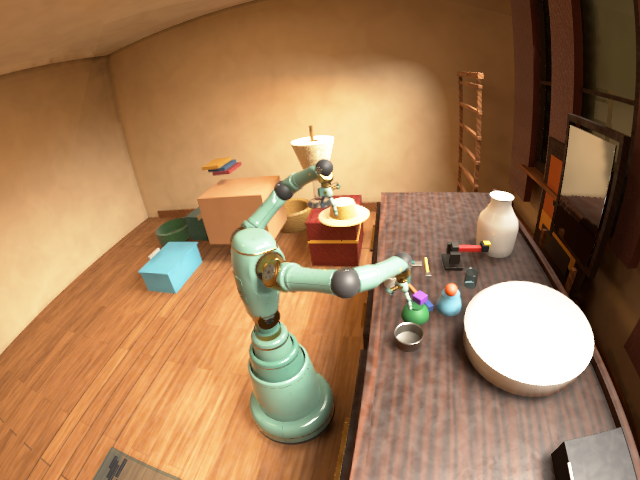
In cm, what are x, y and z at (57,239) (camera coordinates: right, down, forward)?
(-323.6, -0.6, 301.1)

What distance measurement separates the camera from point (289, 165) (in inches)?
152.12

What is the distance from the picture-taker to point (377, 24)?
2.823 m

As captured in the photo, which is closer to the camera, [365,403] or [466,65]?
[365,403]

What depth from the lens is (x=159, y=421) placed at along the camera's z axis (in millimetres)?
1631

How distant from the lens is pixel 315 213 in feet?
9.650

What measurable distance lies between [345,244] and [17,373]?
3.466 metres

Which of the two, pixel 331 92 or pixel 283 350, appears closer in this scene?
pixel 283 350

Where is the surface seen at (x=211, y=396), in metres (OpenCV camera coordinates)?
(-0.701, 1.011, 1.814)

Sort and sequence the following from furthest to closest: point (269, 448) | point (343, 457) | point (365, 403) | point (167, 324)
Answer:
point (167, 324) → point (269, 448) → point (365, 403) → point (343, 457)

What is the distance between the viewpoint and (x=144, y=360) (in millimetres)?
2102

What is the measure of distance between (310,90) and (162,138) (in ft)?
7.299

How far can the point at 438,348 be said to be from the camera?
3.457ft

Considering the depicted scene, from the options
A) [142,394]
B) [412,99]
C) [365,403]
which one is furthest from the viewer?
[412,99]

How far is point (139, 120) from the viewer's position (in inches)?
153.33

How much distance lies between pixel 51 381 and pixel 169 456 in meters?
1.468

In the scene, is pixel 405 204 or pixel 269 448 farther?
pixel 405 204

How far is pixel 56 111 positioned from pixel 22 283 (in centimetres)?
212.0

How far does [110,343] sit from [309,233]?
2.060 meters

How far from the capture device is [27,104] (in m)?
2.353

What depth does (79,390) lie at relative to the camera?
1799 mm

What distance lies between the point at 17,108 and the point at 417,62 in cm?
454.0

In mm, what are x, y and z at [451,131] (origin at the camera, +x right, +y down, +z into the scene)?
(1483, -1224, 3256)
